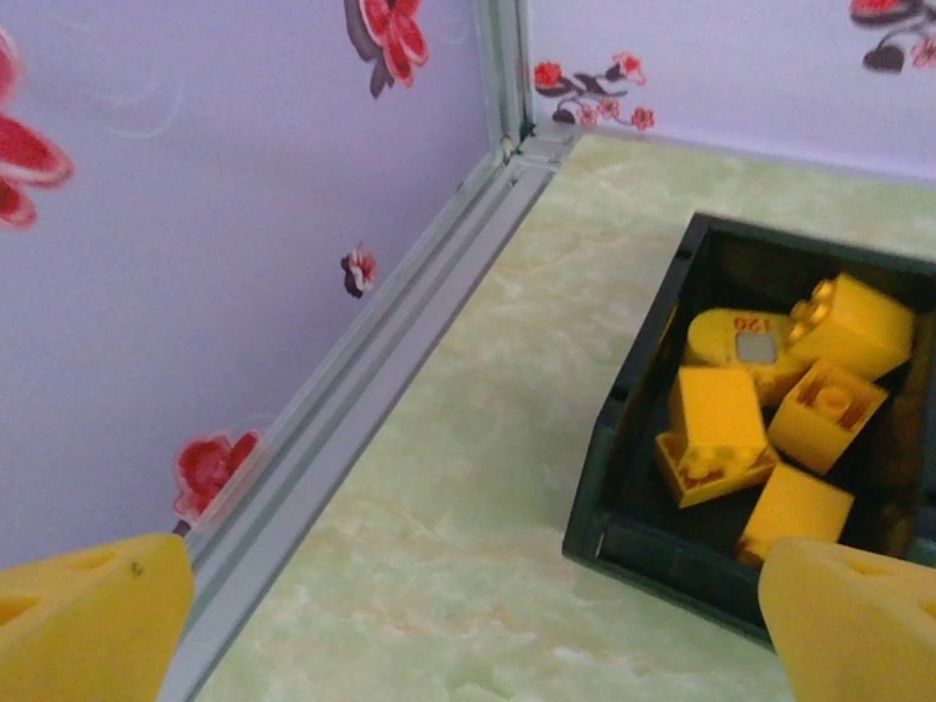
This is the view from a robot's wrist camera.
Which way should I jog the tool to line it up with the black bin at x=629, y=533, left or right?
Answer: right
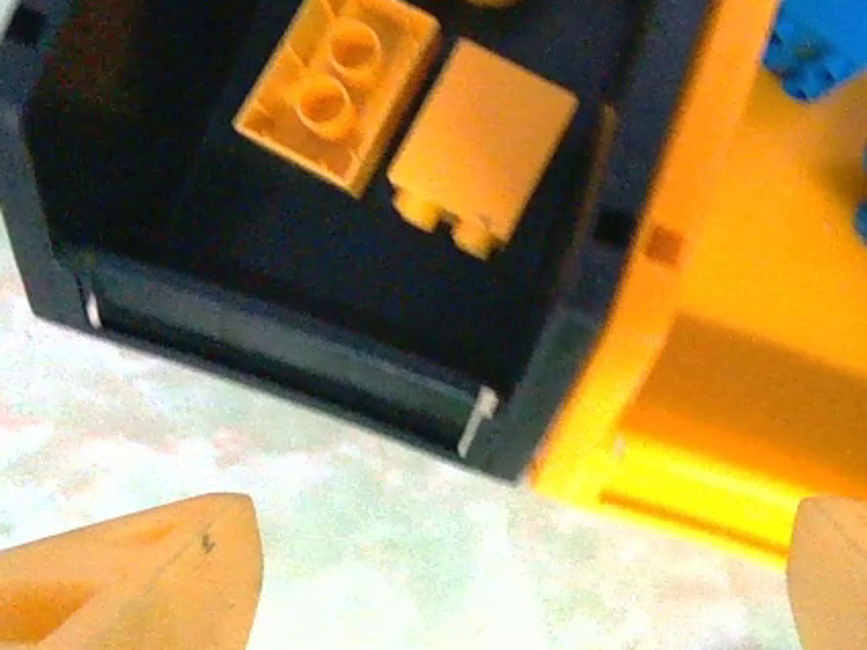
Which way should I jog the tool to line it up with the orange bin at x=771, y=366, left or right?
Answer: right
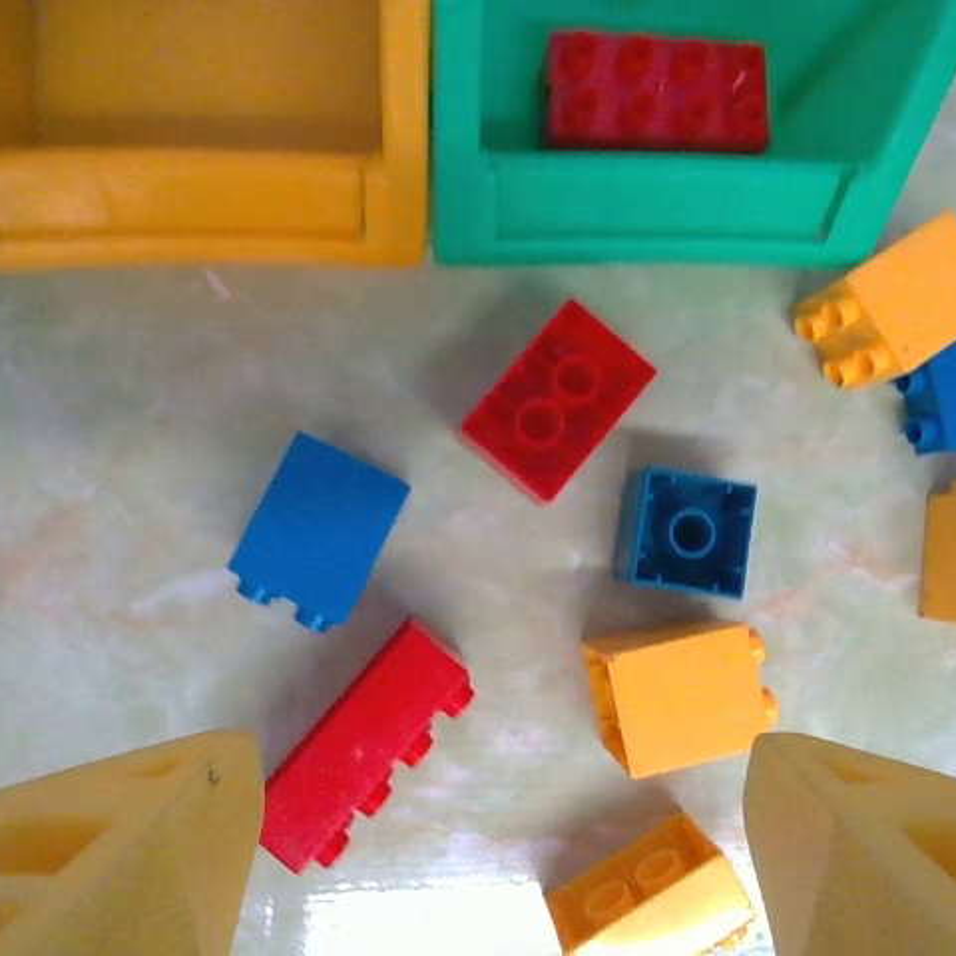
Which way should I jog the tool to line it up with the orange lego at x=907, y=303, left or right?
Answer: right
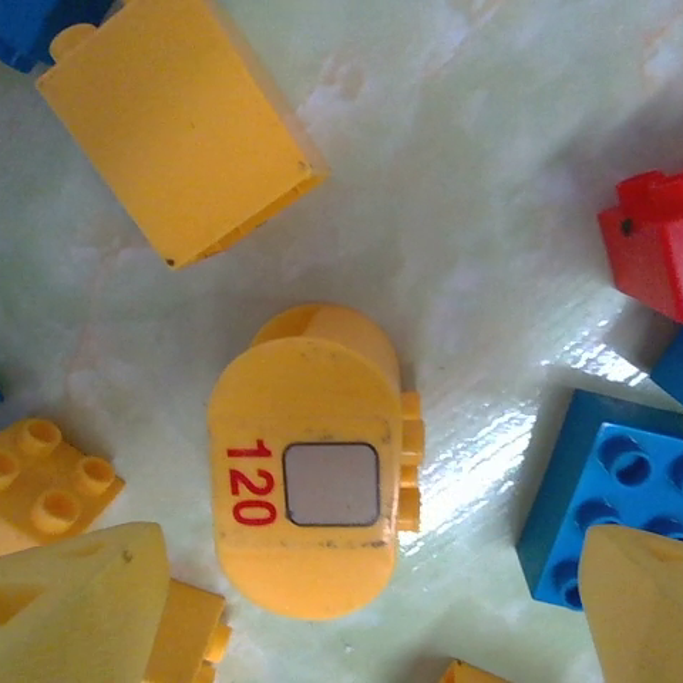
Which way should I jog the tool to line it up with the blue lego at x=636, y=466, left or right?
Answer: right
